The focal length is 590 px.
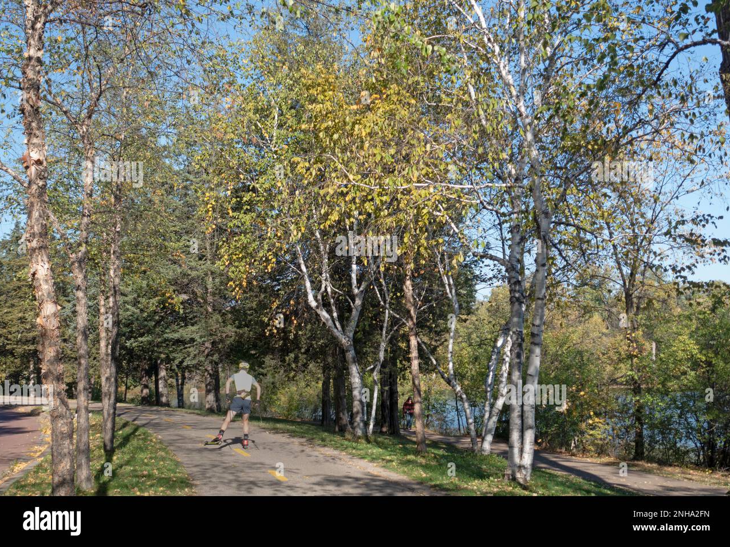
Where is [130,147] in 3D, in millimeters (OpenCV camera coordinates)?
(-6020, -3237, 15100)

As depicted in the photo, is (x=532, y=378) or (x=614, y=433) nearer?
(x=532, y=378)

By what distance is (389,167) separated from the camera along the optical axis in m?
14.2

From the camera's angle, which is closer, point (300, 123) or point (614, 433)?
point (300, 123)

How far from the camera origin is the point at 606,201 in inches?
581

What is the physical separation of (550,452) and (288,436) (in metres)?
13.2

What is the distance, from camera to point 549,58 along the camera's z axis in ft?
39.5

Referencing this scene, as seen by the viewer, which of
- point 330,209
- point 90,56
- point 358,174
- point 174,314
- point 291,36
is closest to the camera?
point 90,56

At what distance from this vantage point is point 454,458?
16775 mm

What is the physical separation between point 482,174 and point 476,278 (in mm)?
12246

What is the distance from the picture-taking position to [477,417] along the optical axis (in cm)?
3373

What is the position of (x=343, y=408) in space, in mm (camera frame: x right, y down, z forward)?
(-894, 5560, 24158)

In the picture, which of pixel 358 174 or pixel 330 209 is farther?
pixel 330 209

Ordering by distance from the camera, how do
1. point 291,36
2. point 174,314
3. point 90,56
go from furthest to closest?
point 174,314 > point 291,36 > point 90,56

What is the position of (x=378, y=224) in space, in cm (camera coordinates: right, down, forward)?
(30, -107, 1274)

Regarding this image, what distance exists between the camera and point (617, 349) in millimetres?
23601

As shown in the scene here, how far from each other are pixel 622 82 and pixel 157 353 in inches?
1241

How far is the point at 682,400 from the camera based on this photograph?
23.0 meters

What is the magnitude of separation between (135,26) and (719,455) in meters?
24.4

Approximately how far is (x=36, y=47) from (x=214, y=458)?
9299 millimetres

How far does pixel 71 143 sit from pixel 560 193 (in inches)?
442

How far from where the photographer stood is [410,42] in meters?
10.1

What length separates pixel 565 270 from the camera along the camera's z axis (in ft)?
45.3
